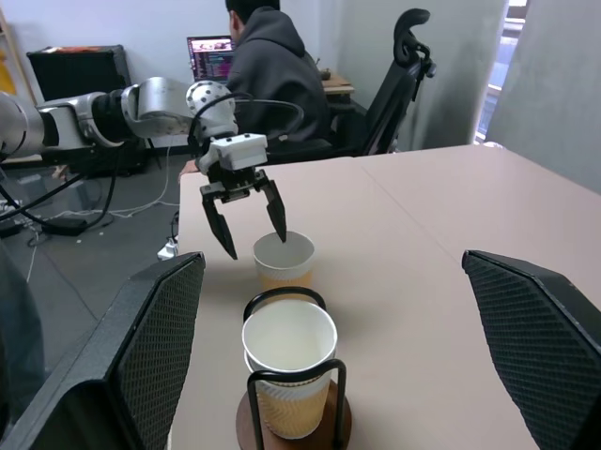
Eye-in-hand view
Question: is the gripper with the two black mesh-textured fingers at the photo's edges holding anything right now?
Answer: no, its fingers are open and empty

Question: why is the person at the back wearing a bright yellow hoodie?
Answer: the hoodie is dark grey, not yellow

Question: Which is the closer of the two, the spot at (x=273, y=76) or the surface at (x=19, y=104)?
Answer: The surface at (x=19, y=104).

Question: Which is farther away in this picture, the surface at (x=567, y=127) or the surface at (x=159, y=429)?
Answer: The surface at (x=567, y=127).

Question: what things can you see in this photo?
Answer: paper cups, a cup holder, a table, robot arm and grippers, a person, an office chair, a screen and cables

